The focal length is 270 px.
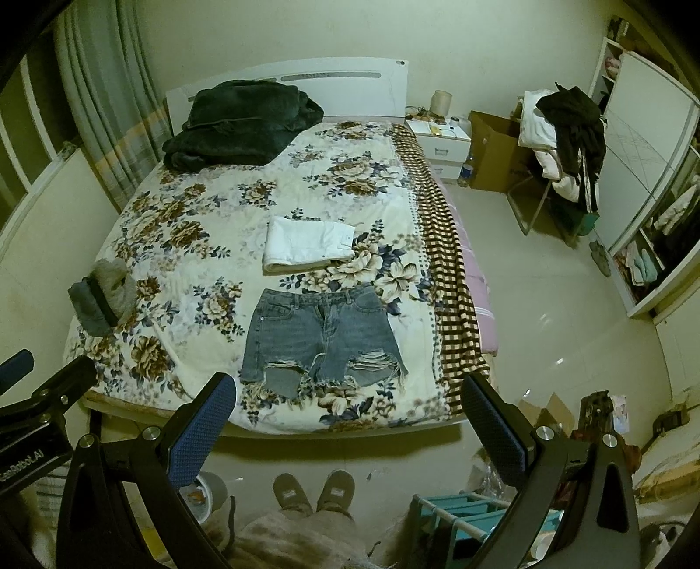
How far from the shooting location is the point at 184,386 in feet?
2.492

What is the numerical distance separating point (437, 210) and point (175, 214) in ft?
4.423

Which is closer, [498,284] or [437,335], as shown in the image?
[437,335]

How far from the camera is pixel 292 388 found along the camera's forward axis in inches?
31.71

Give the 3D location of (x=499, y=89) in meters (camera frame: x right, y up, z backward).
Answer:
(1.349, 1.846, -1.584)

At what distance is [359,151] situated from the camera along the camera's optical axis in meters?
1.481

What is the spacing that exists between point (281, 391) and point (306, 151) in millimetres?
1374

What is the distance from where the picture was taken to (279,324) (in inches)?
35.04

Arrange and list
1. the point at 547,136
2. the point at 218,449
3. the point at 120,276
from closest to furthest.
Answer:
the point at 120,276 < the point at 218,449 < the point at 547,136

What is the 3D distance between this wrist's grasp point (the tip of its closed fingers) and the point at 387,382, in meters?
0.739

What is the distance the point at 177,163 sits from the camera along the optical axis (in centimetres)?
134.0

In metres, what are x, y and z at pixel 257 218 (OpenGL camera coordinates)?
(-0.417, 0.356, -1.154)

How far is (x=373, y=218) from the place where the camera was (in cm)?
115.1

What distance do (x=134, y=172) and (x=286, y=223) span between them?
1.578 meters

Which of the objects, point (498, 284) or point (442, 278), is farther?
point (498, 284)

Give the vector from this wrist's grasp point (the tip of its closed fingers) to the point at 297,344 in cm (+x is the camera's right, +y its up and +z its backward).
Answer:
(-16.9, -12.2, -73.3)

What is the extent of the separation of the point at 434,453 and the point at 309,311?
36.78 inches

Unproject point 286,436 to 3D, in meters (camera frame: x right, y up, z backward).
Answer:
(-0.214, -0.484, -0.825)

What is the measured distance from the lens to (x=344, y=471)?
107.8cm

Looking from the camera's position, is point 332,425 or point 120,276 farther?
point 120,276

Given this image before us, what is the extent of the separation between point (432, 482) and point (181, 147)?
2374 millimetres

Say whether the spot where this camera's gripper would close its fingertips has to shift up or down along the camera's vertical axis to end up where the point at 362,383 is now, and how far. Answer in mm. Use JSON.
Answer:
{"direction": "down", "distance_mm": 237}

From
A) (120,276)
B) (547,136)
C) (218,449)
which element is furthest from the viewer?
(547,136)

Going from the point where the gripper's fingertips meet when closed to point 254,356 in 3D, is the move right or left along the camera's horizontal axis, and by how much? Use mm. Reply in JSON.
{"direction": "left", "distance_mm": 313}

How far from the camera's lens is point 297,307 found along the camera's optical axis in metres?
0.920

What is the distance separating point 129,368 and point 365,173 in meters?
1.463

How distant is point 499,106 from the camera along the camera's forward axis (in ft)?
5.704
